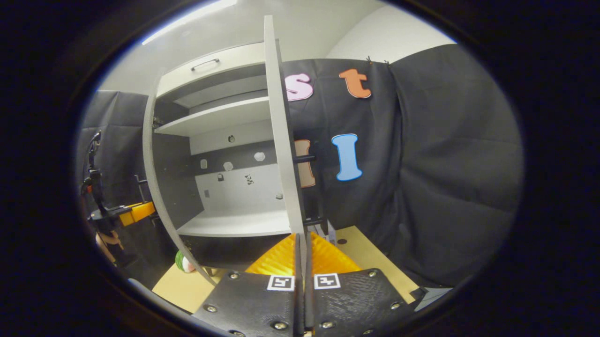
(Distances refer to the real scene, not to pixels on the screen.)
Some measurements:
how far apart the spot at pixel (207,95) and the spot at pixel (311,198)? 0.703 metres or so.
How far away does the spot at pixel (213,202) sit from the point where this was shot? 0.630 metres, roughly.
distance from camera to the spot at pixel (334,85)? The camera is 0.640 metres from the spot at pixel (334,85).
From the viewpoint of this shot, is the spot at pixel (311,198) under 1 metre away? Yes
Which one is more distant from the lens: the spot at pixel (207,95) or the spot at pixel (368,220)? The spot at pixel (368,220), it's more distant.
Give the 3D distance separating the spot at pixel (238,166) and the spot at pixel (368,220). Just about 0.721 metres.
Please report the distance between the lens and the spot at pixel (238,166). It's 0.610 metres away.
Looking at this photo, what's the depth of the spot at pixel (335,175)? The camera is 0.698 metres from the spot at pixel (335,175).
